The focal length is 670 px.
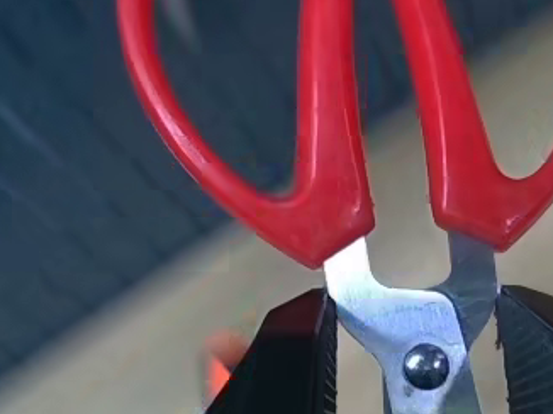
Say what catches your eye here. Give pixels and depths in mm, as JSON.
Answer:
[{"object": "scissors", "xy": [329, 92], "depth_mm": 95}]

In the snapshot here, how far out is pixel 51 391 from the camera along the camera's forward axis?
0.37 metres

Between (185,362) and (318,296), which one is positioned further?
(185,362)

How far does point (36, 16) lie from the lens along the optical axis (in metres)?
0.27

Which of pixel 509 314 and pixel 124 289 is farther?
pixel 124 289

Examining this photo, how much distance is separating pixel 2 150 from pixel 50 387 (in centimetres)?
14.2

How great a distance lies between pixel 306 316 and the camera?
86 mm

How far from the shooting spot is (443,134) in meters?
0.10

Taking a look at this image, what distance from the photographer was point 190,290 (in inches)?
13.95

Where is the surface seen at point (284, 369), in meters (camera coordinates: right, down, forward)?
(0.001, 0.018, 0.074)

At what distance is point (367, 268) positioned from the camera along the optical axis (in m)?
0.09

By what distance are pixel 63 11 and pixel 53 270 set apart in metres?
0.13

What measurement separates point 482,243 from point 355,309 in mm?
21

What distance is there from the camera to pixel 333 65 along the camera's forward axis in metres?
0.10

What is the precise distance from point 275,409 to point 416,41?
0.06m

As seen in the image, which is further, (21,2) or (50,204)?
(50,204)

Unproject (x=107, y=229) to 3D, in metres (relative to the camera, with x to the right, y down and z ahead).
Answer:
(-0.081, 0.012, 0.339)

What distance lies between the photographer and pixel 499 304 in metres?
0.09
